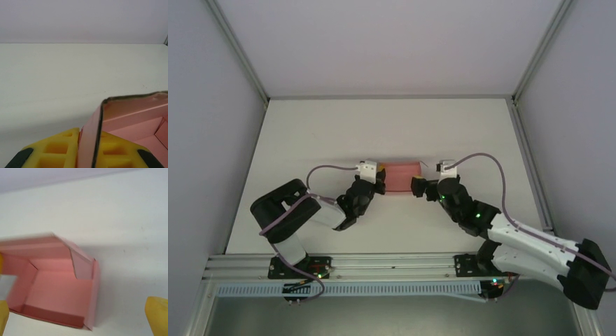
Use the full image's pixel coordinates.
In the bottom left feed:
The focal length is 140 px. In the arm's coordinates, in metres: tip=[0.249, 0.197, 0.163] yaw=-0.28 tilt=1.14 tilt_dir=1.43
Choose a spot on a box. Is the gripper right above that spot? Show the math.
Box: pixel (58, 294)
Going straight down, the gripper lands at: (103, 333)
Error right in the image ≈ -0.076 m
Error up in the image ≈ 0.070 m
Image right, in the arm's axes = (cos(yaw), sin(yaw)) = (cos(-0.28), sin(-0.28)) = (0.961, -0.276)
Image up, in the arm's axes = (-sin(yaw), cos(yaw)) = (0.276, 0.961)
Move = error right · image right + error up · image up = -0.076 · (0.961, -0.276) + 0.070 · (0.276, 0.961) = (-0.054, 0.088) m
Goal = tip + move = (0.249, 0.197) + (-0.054, 0.088) = (0.195, 0.285) m
Length of the move = √((-0.054)² + 0.088²) = 0.103 m
Lined up (within 0.02 m)? 0.103 ≥ 0.02, so no
